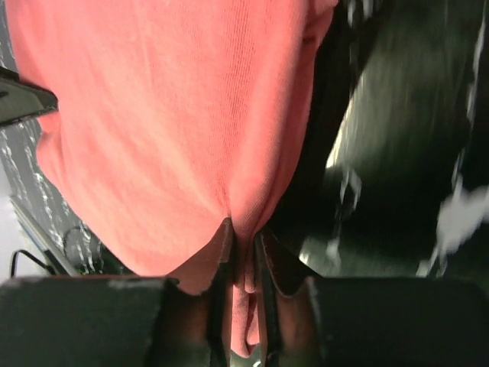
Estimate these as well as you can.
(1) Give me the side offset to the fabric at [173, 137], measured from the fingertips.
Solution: To be in line with the fabric, the fingertips should slide 0.04 meters to the left.
